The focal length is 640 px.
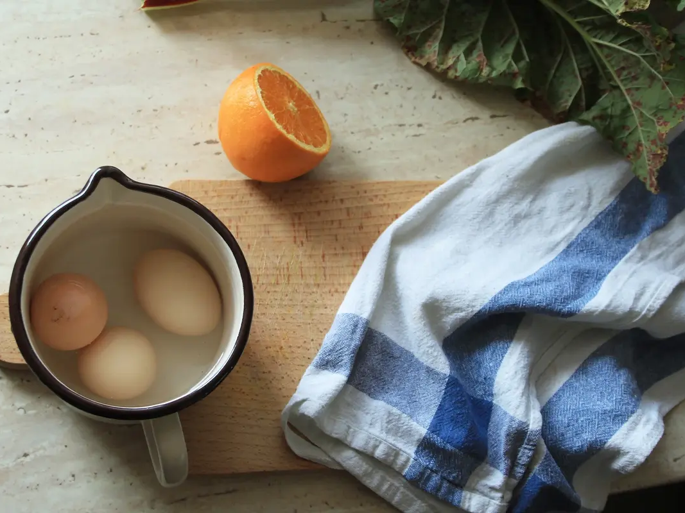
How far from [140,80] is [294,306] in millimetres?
308

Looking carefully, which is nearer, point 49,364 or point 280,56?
point 49,364

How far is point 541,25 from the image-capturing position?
751 mm

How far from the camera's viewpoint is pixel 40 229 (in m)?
0.49

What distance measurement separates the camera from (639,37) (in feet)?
2.30

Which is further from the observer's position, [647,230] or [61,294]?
[647,230]

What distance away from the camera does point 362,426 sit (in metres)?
0.64

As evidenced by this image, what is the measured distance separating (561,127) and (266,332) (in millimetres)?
399

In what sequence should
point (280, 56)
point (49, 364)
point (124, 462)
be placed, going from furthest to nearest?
1. point (280, 56)
2. point (124, 462)
3. point (49, 364)

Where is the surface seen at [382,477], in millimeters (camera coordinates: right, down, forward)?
(41, 223, 647)

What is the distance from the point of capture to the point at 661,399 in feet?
2.33

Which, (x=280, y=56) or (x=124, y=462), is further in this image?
(x=280, y=56)

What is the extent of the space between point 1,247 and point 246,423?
311 mm

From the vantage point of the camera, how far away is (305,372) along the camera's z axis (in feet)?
2.11

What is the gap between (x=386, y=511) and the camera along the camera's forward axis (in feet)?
2.17

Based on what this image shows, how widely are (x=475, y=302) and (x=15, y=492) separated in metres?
0.49

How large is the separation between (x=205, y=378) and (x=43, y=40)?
0.44m

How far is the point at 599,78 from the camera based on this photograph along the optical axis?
0.73 metres

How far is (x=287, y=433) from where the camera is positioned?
63 cm

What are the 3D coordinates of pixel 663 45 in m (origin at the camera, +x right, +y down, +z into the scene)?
(0.33, -0.22, 0.67)

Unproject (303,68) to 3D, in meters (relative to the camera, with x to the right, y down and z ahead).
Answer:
(-0.04, -0.22, 0.75)

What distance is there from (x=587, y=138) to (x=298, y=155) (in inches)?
13.0

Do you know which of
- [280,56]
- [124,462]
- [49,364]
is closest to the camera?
[49,364]
